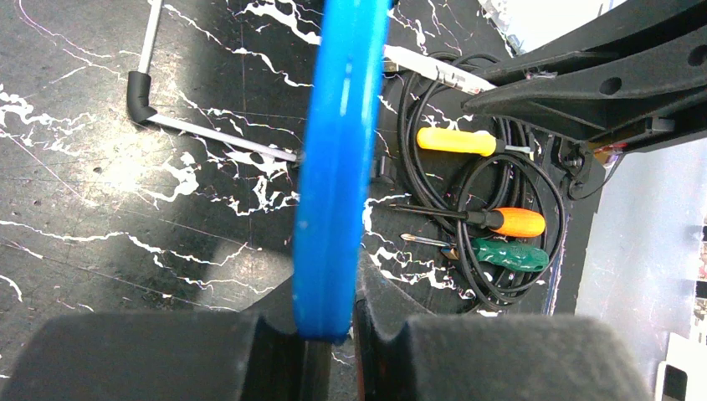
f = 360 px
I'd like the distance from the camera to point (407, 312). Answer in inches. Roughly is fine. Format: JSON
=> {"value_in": 3}
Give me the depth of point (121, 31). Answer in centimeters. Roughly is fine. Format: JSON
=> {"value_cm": 19}
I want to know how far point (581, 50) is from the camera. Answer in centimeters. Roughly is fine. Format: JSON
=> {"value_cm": 18}
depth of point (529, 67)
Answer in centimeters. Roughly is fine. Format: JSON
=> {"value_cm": 20}
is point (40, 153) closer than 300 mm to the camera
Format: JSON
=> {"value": true}
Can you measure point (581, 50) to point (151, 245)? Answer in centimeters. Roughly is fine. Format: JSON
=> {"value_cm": 25}
